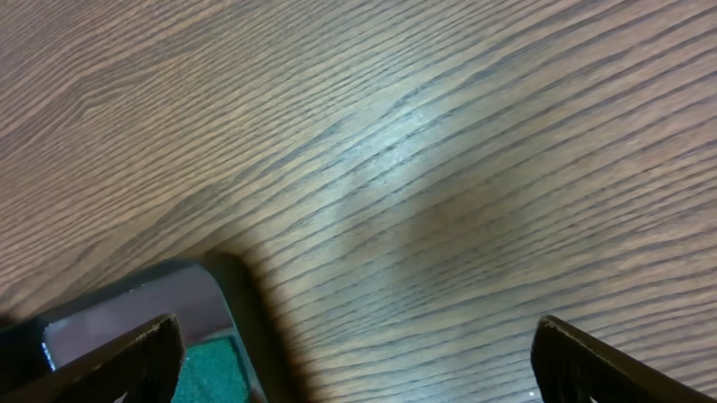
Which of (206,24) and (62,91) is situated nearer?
(206,24)

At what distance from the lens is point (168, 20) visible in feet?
0.719

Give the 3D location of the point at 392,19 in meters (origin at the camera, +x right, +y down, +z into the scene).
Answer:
(0.018, -0.099, 0.197)

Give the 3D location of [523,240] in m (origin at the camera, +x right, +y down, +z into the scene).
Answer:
(0.089, 0.021, 0.198)

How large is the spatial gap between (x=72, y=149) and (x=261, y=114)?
0.453ft

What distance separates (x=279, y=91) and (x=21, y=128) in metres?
0.189

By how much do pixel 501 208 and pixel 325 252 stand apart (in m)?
0.102

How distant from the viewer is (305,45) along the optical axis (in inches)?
8.13

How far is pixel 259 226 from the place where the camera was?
8.80 inches

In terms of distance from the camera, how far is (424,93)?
7.80 inches

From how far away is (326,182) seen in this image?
213 millimetres

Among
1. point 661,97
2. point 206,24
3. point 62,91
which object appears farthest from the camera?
point 62,91

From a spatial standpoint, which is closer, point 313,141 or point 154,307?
point 313,141

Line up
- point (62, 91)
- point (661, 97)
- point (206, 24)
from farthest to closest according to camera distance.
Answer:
point (62, 91) > point (206, 24) > point (661, 97)

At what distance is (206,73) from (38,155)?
13.9cm

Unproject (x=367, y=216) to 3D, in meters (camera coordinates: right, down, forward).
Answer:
(0.005, 0.009, 0.211)

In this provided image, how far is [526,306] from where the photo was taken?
0.201m

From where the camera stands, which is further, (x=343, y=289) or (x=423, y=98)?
(x=343, y=289)

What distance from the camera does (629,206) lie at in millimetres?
187

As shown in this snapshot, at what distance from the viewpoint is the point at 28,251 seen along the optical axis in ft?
0.842

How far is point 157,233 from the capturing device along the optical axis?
236mm

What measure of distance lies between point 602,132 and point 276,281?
0.653ft

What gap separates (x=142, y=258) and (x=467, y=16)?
0.811ft
